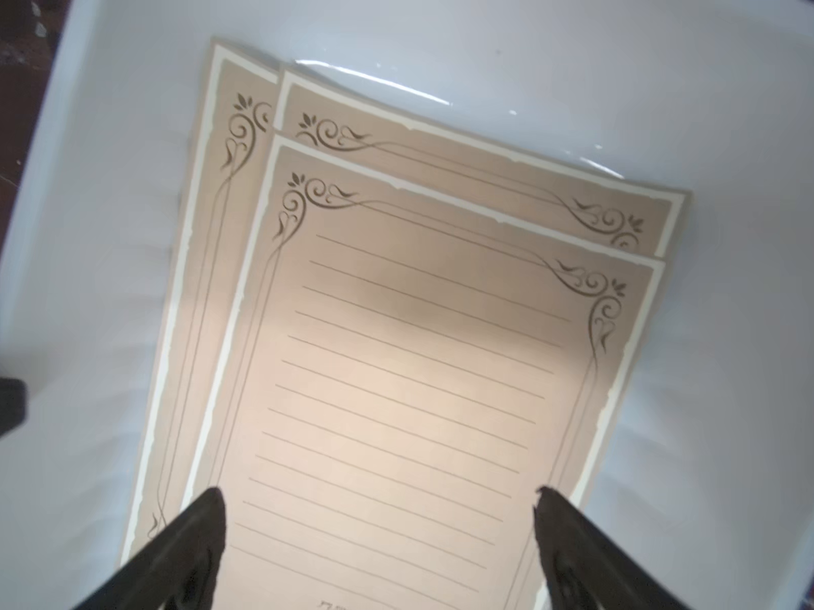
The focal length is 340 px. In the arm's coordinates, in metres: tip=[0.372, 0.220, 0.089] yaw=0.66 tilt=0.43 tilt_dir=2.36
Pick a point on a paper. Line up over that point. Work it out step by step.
Paper: pixel (624, 214)
Going straight down, the gripper lands at: (389, 411)
Offset right in the picture ≈ 0.104 m
Offset up in the picture ≈ 0.086 m
Picture right, in the arm's axes = (cos(yaw), sin(yaw)) = (cos(0.66), sin(0.66)) = (0.790, 0.613)
Picture up, in the arm's axes = (-sin(yaw), cos(yaw)) = (-0.613, 0.790)
Move = offset right × picture right + offset up × picture up = 0.104 × (0.790, 0.613) + 0.086 × (-0.613, 0.790) = (0.029, 0.132) m
Target = tip + move = (0.372, 0.220) + (0.029, 0.132) = (0.401, 0.352) m
Length of the move = √(0.029² + 0.132²) = 0.135 m
Lined up before the move (within 0.02 m)? 0.135 ≥ 0.02, so no
